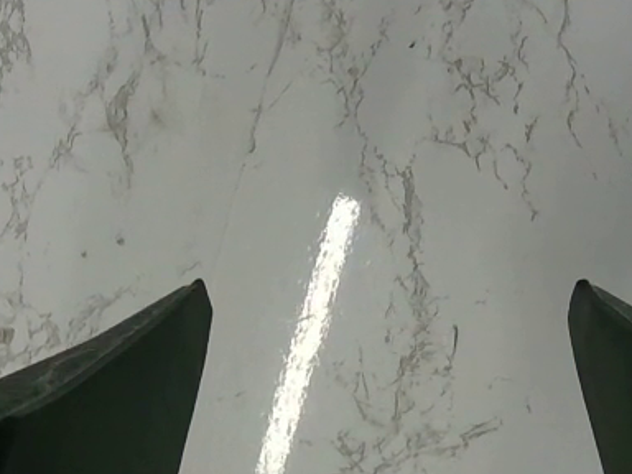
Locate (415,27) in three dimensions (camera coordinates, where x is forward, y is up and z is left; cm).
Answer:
(26.1, 8.7, -4.1)

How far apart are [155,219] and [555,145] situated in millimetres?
186

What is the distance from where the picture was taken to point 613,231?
9.31 inches

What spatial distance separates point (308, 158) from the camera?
0.28m

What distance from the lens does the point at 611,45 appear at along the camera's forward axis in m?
0.23

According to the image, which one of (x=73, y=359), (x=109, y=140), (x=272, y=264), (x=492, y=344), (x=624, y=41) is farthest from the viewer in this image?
(x=109, y=140)

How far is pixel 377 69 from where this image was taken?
269 millimetres

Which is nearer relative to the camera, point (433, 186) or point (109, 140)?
point (433, 186)

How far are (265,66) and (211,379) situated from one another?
14.6 centimetres

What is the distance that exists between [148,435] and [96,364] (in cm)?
2.3

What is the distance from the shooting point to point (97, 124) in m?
0.33

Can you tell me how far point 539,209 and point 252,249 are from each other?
0.13 m

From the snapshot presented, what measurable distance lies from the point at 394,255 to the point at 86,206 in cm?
15.8

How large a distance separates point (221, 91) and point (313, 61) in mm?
47

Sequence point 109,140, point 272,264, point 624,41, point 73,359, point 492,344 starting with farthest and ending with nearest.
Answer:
point 109,140, point 272,264, point 492,344, point 624,41, point 73,359

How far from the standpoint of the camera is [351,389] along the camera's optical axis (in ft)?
0.93

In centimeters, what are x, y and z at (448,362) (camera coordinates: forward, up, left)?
(26.5, -5.2, -5.5)

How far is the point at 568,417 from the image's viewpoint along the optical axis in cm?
24.8

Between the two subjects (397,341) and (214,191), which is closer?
(397,341)

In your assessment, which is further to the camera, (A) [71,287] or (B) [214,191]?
(A) [71,287]

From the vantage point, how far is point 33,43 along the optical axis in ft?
1.10

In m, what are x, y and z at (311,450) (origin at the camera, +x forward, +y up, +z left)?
(0.292, -0.095, 0.001)

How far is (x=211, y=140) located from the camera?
0.30 m
